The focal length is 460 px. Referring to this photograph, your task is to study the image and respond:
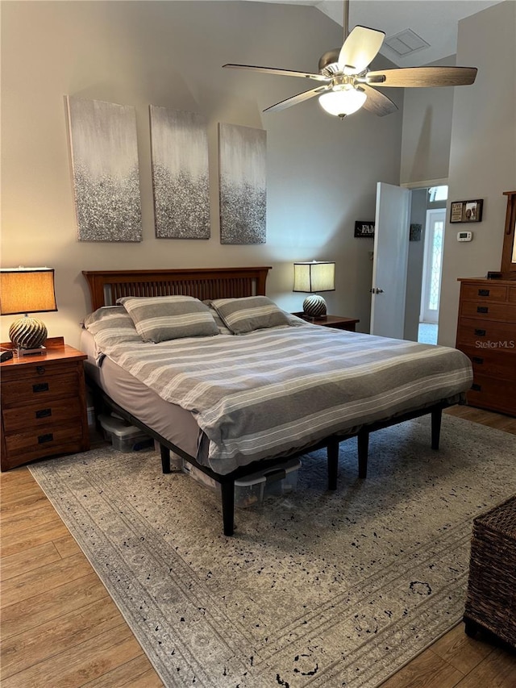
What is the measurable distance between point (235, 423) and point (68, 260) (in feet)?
7.32

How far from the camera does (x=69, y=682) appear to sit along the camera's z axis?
4.82 feet

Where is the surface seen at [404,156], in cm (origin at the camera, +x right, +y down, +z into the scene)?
(176, -226, 552)

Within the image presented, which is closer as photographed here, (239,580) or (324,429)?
(239,580)

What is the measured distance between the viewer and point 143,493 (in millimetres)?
2621

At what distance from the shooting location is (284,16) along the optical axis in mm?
4297

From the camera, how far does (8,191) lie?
3154 millimetres

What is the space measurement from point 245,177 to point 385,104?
169cm

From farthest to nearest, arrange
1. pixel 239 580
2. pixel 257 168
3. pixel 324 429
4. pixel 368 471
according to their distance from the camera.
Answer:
pixel 257 168 → pixel 368 471 → pixel 324 429 → pixel 239 580

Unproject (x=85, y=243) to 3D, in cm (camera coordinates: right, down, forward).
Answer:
(-133, -78, 354)

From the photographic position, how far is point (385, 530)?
225 cm

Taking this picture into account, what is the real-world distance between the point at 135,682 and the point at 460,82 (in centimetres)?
301

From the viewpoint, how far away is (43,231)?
3338mm

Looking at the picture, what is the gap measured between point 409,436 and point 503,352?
3.66ft

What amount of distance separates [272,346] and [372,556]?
60.4 inches

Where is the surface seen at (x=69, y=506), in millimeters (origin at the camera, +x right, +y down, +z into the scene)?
(-1019, 881, 2482)

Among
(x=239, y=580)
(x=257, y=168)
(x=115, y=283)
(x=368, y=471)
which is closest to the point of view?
(x=239, y=580)

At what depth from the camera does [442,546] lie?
2.13 metres

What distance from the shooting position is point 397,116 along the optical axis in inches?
213

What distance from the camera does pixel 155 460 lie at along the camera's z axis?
3039mm

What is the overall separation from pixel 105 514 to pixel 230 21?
4.06m

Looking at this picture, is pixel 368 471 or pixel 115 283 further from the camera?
pixel 115 283

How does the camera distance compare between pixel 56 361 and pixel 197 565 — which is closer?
pixel 197 565
